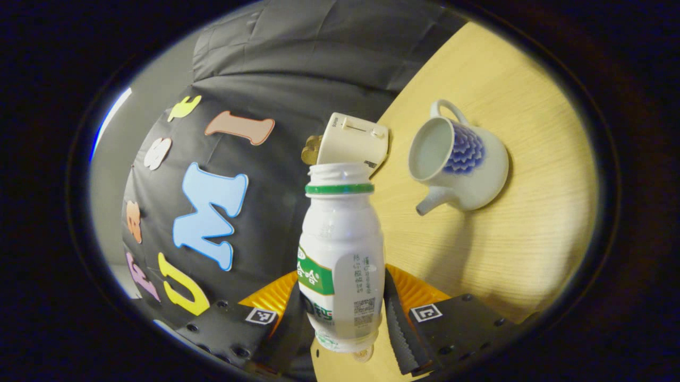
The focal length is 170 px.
The photo places the toaster at (353, 140) at a depth of 14 inches.
Of point (357, 314) and point (276, 209), the more remote from the camera is point (276, 209).
Measured from the camera, point (367, 243) is 3 inches away.
Relative to the camera, point (422, 280) sits at a depth of 4 inches.
